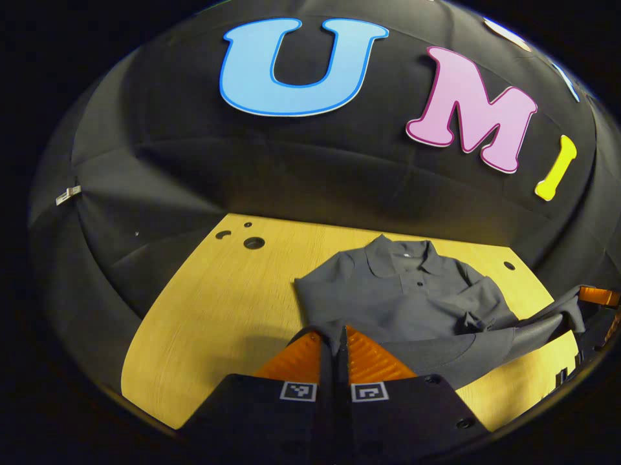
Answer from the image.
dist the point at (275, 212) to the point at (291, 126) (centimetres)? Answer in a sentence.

The vector from the point at (275, 212) to the point at (291, 126) has a length of 28 centimetres.

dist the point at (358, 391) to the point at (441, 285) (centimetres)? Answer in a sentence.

The vector from the point at (358, 391) to the point at (441, 285) has a length of 45 centimetres.

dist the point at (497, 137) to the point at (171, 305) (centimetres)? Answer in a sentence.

The vector from the point at (497, 137) to the point at (171, 305) has a length of 80 centimetres.

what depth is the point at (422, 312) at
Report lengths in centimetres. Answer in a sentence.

Measured from the camera, the point at (422, 312) is 31 centimetres away.

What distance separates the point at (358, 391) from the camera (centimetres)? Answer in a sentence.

The distance from the camera to the point at (358, 391) is 6 centimetres.

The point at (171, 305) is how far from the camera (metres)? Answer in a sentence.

The point at (171, 305) is at a depth of 0.29 metres.

